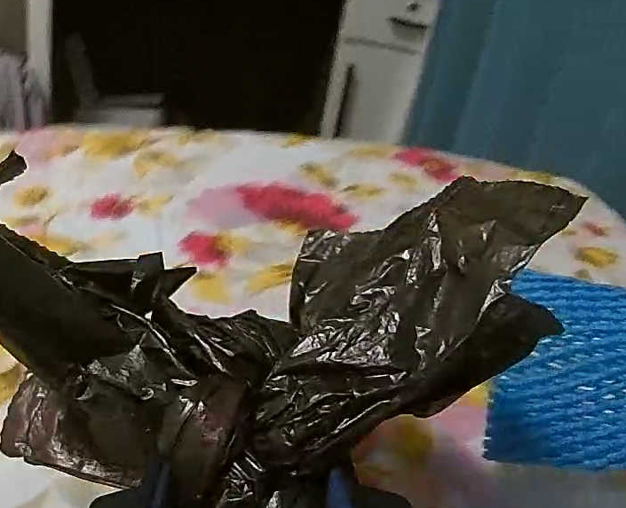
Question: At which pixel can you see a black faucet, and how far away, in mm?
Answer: not found

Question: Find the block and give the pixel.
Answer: not visible

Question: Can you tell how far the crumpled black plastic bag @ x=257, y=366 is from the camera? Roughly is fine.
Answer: 120 millimetres

